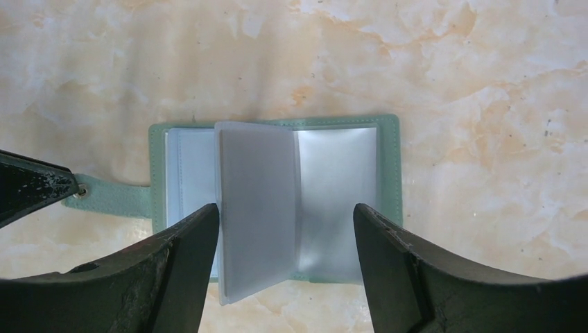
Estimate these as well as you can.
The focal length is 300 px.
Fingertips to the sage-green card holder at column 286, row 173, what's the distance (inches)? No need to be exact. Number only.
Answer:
2
